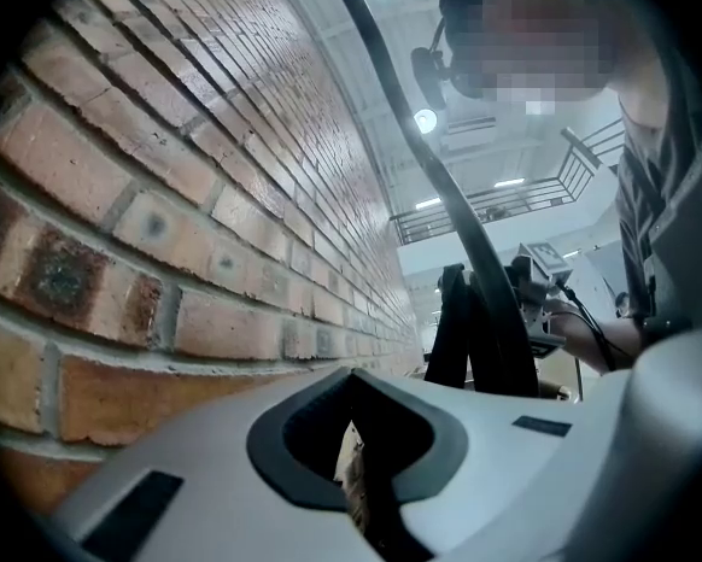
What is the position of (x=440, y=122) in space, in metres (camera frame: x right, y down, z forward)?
(1.948, -3.456, 2.944)

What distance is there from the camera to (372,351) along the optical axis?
0.559 m

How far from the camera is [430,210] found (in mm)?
4239

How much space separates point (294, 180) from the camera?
1.077 feet

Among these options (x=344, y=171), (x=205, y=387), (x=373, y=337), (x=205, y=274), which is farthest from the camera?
(x=344, y=171)

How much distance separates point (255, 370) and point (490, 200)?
18.158ft

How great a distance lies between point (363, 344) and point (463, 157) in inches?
204.29

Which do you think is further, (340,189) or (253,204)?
(340,189)

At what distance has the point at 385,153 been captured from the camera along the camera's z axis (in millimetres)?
3833

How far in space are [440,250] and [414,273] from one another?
804mm

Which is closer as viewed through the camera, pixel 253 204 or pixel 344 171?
pixel 253 204

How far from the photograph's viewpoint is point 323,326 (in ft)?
1.057

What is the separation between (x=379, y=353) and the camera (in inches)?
24.91

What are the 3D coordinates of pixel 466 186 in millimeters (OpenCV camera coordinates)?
(3056, -2515, 4018)

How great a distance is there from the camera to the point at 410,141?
20.5cm

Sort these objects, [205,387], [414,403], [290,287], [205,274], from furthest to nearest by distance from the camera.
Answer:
[290,287], [205,274], [205,387], [414,403]

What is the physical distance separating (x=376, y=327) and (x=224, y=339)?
588mm

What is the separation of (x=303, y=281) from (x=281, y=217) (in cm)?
10.9

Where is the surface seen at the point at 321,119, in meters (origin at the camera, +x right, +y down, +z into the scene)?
(-0.128, -0.686, 0.617)

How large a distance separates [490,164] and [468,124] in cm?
123.2

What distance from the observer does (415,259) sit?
154.34 inches

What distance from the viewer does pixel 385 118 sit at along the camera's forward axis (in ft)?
10.383
